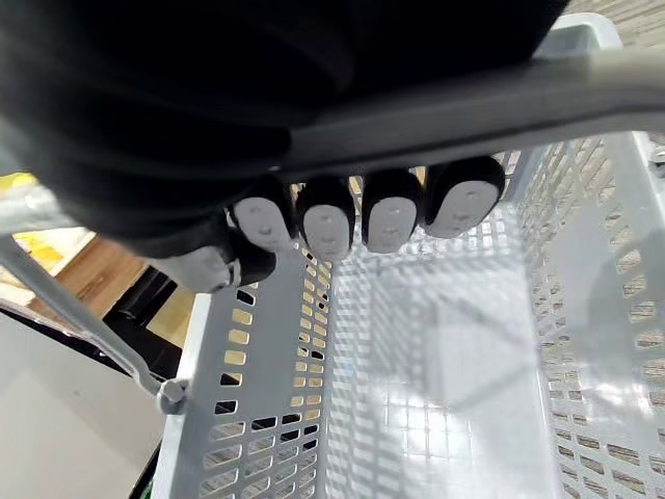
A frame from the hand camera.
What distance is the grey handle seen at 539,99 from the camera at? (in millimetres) The camera is 53 mm from the grey handle seen at 539,99.
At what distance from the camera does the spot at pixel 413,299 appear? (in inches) Close to 13.5 in.
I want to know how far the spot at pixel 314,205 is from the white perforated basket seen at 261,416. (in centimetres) 20.4 cm
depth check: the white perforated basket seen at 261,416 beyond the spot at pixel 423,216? yes
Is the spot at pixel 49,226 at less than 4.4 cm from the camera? no
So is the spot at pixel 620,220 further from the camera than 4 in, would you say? yes
